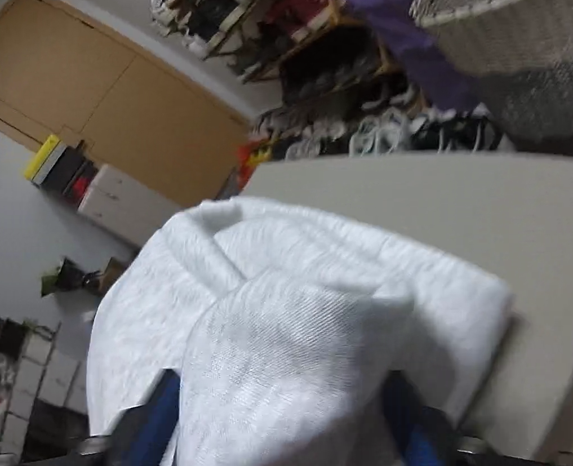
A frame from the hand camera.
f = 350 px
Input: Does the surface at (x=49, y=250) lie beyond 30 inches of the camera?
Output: Yes
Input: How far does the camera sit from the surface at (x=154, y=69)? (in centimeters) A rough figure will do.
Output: 198 centimeters
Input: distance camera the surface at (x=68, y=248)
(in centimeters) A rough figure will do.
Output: 183 centimeters
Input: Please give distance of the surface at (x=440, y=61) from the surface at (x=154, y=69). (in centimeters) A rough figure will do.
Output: 184 centimeters
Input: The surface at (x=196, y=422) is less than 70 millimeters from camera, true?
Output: No
